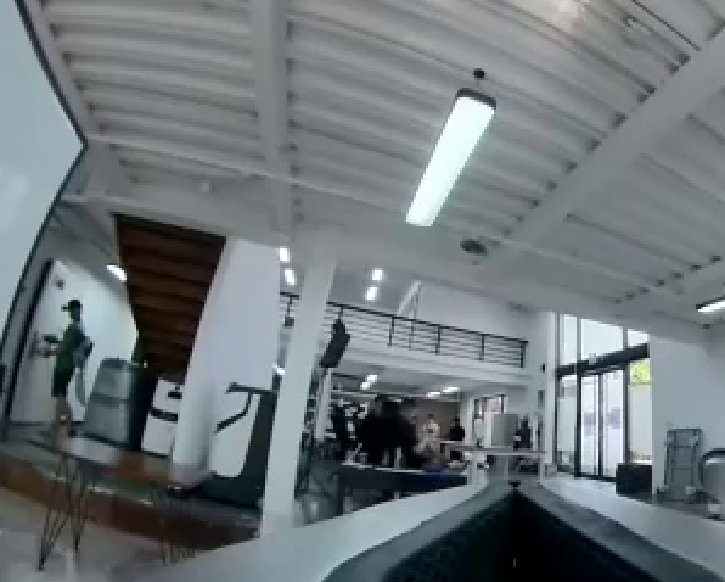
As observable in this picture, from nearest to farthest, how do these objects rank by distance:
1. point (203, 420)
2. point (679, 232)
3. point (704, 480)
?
point (704, 480)
point (679, 232)
point (203, 420)

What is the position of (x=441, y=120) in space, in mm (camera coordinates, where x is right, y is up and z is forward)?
(418, 1031, 2099)

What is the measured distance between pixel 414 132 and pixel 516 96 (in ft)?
2.314

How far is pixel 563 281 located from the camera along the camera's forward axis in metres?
3.613

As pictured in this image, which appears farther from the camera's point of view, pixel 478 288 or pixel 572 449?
pixel 572 449

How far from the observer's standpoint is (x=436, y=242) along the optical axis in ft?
11.601

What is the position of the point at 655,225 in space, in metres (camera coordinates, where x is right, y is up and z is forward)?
(2.286, 0.577, 2.288)

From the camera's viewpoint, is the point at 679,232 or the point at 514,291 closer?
the point at 679,232

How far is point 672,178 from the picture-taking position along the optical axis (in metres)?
1.803

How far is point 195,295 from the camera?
14.840ft

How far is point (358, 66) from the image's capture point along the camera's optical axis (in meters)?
1.922

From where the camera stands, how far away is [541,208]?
2.486 meters

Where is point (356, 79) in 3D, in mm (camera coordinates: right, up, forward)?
(-98, 1178, 2000)

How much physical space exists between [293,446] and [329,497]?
722mm

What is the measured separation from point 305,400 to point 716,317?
5253mm

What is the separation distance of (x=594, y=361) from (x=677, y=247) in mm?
2913

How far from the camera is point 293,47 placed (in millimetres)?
1912

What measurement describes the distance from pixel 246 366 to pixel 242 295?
0.891 metres

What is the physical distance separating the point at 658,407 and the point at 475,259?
3.946 meters

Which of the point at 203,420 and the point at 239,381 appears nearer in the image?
the point at 203,420

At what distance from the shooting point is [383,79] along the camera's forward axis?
1.949 metres

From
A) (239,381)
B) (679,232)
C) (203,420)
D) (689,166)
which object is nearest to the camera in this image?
(689,166)

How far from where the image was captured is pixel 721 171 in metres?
1.545
